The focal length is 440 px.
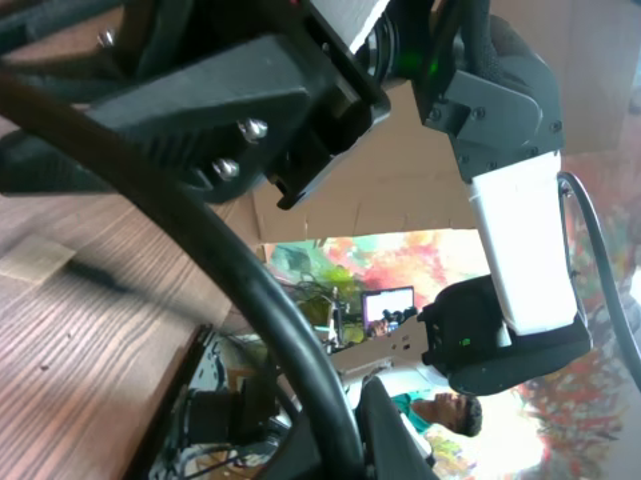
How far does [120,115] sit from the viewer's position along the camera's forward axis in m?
0.102

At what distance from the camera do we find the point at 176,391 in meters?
0.556

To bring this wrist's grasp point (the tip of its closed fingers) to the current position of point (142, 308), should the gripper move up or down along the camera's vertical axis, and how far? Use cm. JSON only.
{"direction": "down", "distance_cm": 4.3}

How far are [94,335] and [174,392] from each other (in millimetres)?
174

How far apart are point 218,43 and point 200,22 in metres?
0.012

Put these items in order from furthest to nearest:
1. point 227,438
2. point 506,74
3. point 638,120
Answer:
point 638,120, point 227,438, point 506,74

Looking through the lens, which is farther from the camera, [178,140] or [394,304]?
[394,304]

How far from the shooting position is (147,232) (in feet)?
1.716

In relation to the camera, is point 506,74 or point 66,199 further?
point 66,199

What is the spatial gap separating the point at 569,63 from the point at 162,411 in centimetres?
89.2

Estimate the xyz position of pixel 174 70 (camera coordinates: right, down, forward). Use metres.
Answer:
(-0.036, -0.042, 0.109)

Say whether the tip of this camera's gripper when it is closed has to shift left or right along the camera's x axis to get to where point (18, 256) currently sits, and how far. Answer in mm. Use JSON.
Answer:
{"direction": "left", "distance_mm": 230}

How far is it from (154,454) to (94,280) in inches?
7.99

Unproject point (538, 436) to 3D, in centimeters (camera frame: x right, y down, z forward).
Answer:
(161.8, 146.1, 306.5)

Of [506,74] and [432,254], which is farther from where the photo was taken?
[432,254]

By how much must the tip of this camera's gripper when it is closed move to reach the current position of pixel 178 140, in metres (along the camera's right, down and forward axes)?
(-0.047, -0.063, 0.034)

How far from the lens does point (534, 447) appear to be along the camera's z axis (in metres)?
3.108

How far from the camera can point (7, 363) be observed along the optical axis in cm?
32.3

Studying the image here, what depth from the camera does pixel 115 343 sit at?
44.9 centimetres

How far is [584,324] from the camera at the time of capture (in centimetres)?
33.0

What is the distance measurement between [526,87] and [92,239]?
391 mm

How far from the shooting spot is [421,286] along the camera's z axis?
104.16 inches

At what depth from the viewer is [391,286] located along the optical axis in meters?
2.670

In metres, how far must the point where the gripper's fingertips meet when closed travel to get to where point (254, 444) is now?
0.460

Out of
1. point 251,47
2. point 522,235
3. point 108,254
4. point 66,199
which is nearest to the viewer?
point 251,47

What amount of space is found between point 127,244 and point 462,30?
40.8 cm

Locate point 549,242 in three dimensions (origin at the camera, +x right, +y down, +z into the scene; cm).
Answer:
(15.8, 0.1, 28.7)
